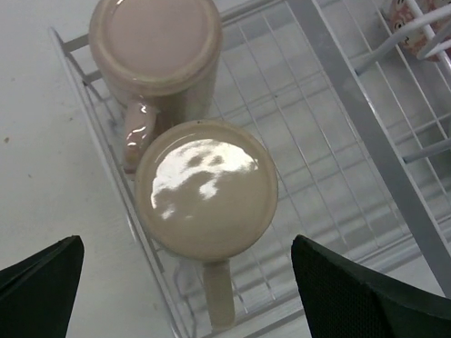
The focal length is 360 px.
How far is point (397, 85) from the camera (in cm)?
37.9
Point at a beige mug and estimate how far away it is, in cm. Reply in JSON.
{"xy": [156, 25], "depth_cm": 21.6}
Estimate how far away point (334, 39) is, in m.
0.130
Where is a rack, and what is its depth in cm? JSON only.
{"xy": [342, 130], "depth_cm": 37.3}
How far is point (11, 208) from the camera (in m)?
0.364
